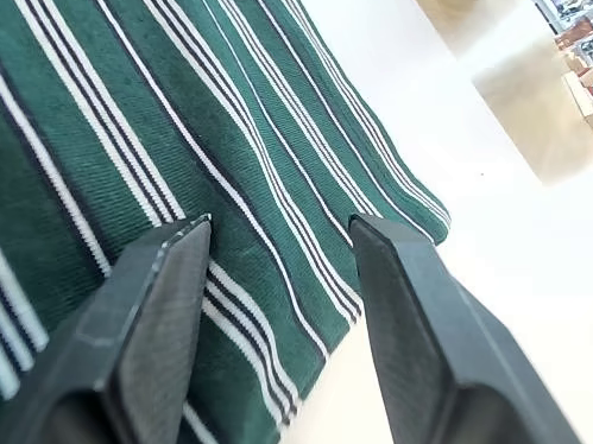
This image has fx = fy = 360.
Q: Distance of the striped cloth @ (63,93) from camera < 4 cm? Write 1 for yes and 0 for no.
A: 0
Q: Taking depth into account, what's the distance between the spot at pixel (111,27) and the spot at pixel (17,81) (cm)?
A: approx 3.5 cm
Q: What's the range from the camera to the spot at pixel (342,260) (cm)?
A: That's 12.5 cm.
